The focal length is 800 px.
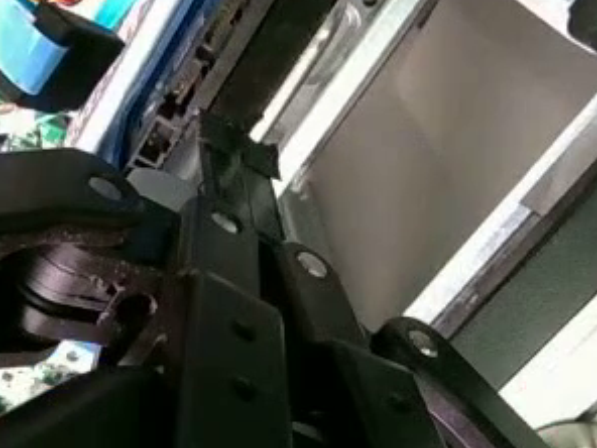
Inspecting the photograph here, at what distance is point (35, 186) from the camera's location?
0.101 meters

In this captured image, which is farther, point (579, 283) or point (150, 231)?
point (579, 283)

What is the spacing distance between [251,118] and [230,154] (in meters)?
0.019

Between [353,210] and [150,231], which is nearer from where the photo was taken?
[150,231]

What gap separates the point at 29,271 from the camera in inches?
4.08

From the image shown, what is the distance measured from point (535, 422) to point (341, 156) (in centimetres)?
20.6

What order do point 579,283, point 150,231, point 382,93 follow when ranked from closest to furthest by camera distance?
point 150,231, point 579,283, point 382,93

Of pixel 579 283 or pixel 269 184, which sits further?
pixel 579 283

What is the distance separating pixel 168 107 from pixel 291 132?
0.026 metres

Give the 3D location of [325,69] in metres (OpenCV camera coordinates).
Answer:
(0.005, -0.031, 0.165)

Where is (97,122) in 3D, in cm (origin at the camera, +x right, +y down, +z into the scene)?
(-4.3, -2.2, 16.8)

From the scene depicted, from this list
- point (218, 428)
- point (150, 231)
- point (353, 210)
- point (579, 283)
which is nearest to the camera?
point (218, 428)

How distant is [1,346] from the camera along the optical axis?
101 mm

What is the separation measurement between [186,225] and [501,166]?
0.107 meters

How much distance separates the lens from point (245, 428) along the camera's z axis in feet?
0.257

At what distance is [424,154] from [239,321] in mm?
164

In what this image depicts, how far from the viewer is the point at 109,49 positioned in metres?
0.111

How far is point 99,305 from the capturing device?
0.109 meters

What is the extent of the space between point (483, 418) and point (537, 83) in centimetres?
11.1

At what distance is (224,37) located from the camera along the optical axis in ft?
0.519

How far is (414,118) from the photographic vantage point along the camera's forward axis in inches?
10.58

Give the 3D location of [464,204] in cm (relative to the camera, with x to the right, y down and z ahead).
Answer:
(4.1, -0.5, 21.2)

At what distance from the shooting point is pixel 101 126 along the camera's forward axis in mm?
168
